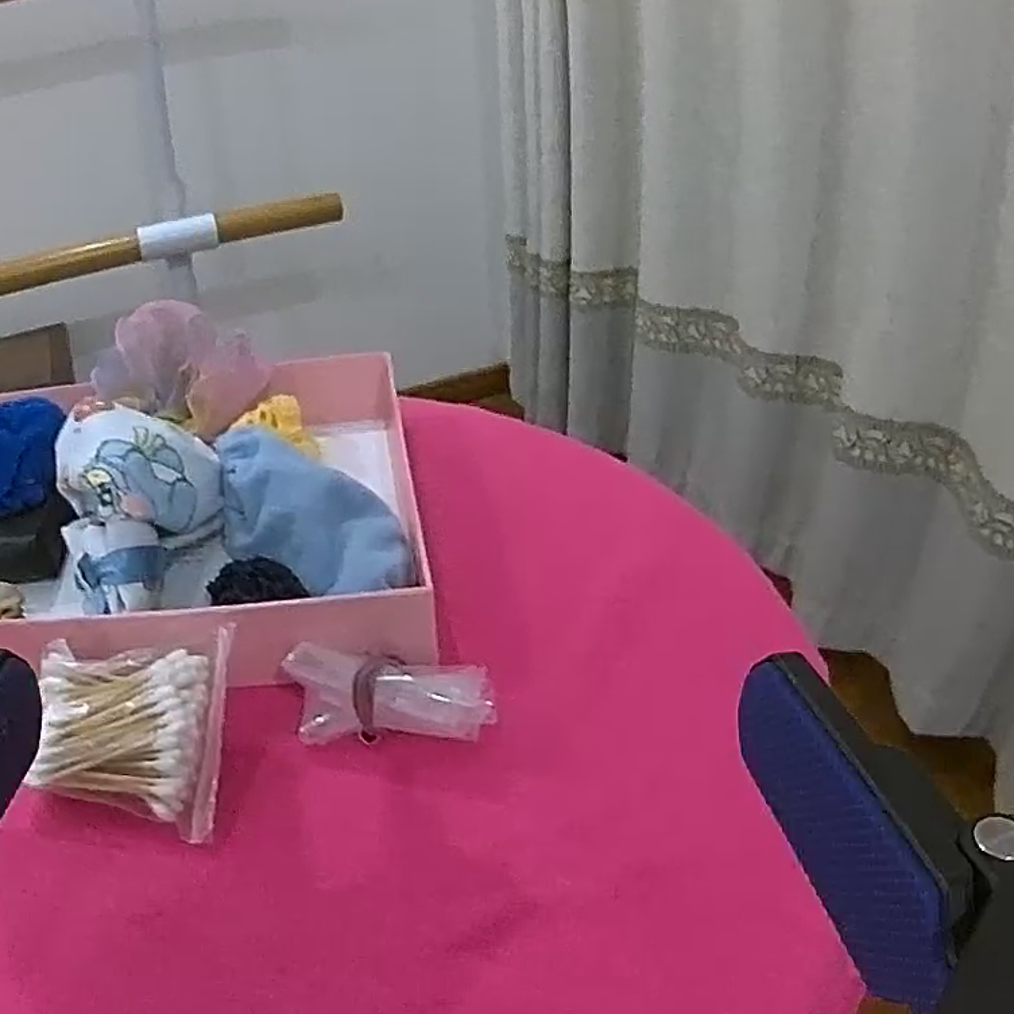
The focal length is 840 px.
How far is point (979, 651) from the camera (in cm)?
90.3
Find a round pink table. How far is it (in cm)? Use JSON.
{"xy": [394, 967], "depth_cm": 23.7}
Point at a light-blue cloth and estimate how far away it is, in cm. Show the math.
Location: (313, 518)
Edge pixels: (285, 567), (341, 469)
Size in pixels = √((341 − 285)² + (567 − 469)²) = 113 px
Real size ≈ 5.8 cm
Depth = focal length × real size / size in pixels = 840 × 5.8 / 113 = 43.1 cm
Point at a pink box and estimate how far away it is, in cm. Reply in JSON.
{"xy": [153, 631], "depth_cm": 34.0}
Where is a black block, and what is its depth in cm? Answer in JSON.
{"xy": [14, 550], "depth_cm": 41.5}
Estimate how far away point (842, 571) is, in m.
1.14
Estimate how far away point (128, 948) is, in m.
0.24
